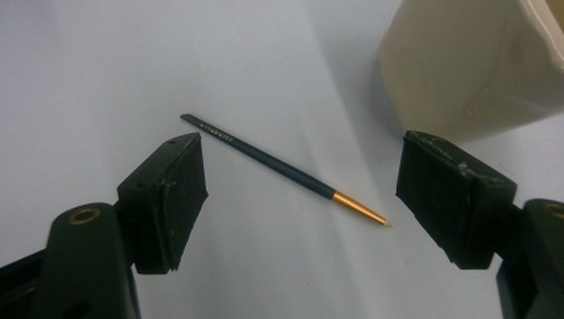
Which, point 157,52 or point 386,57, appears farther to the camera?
point 157,52

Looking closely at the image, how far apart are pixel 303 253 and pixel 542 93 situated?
0.13 metres

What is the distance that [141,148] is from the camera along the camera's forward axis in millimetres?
187

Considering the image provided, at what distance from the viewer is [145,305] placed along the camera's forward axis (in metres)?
0.17

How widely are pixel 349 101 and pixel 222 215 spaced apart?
0.11 meters

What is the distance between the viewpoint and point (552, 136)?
0.19 meters

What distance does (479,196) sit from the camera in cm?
7.0

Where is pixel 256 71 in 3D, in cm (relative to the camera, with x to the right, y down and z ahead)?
(-1.7, -5.9, 19.3)

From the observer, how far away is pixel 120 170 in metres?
0.18

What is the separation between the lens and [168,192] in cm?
7.2

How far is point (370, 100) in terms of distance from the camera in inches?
7.45

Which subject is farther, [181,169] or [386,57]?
[386,57]

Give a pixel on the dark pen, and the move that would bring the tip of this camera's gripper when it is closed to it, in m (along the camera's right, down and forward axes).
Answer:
(280, 168), offset (-0.010, -0.001, 0.068)

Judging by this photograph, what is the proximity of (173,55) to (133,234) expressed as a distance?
159 millimetres

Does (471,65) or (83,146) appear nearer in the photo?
(471,65)

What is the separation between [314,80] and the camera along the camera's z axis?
0.19 m

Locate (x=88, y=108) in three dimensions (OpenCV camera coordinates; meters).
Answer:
(-0.129, -0.034, 0.191)

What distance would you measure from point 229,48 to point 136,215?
0.15 m
